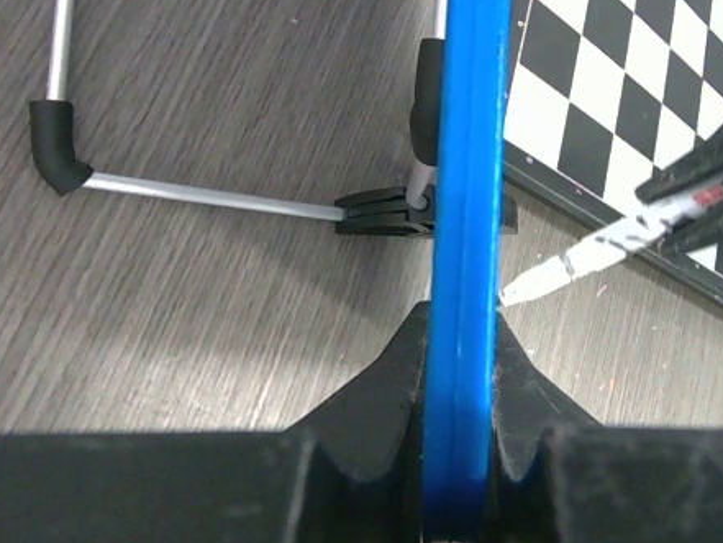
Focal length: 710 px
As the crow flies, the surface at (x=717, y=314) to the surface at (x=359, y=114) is 28.1 centimetres.
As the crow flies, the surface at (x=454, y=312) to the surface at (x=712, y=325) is 40.0 centimetres.
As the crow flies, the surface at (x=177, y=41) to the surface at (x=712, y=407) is 36.1 centimetres.
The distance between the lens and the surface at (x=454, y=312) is 7.2 centimetres.
